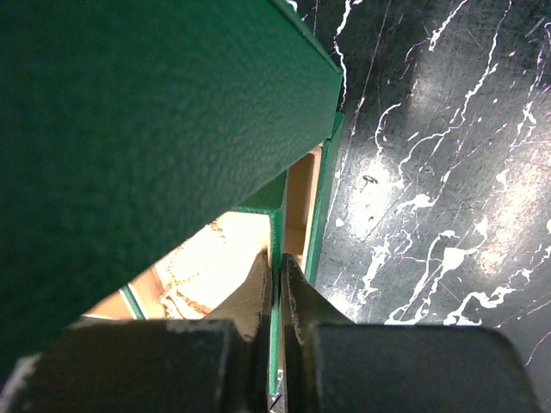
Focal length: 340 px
Measured in 3D, the distance from the surface at [219, 254] to the surface at [535, 278] is 21 cm.
The camera sees the surface at [514, 384] at a depth of 3 cm.
Looking through the camera, the surface at [535, 278] is about 22 cm away.
From where the picture was taken, the surface at [250, 317] is about 7 cm away.
The surface at [219, 254] is at a depth of 15 cm.
The camera sees the surface at [374, 144] at a depth of 21 cm.
